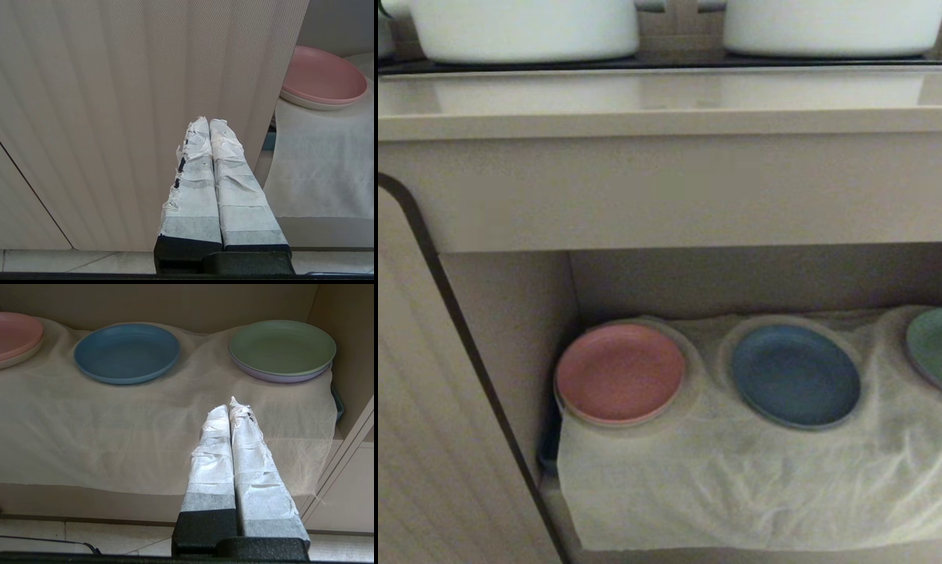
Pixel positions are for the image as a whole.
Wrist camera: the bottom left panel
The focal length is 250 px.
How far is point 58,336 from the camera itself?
21.51 inches

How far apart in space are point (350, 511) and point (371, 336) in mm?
444

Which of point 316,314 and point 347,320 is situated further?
point 316,314

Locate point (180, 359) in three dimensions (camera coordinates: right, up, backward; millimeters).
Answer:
(-10, 123, -484)

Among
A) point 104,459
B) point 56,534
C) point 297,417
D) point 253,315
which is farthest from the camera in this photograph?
point 56,534

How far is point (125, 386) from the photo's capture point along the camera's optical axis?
441 millimetres

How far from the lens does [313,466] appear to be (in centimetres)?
47.0

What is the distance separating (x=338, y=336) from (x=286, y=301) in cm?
19.0

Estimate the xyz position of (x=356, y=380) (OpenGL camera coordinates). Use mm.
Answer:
(288, 74, -402)

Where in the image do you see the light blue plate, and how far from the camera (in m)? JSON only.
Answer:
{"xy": [127, 351], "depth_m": 0.523}

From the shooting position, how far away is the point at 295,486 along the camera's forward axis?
50.7 centimetres

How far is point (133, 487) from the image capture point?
1.781 feet

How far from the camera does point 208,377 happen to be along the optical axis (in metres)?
0.459

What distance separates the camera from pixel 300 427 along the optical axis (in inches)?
16.77

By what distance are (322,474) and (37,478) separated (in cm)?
61.5

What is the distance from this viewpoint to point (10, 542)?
0.487 metres

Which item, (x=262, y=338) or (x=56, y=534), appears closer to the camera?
(x=262, y=338)

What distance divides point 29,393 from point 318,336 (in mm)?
544
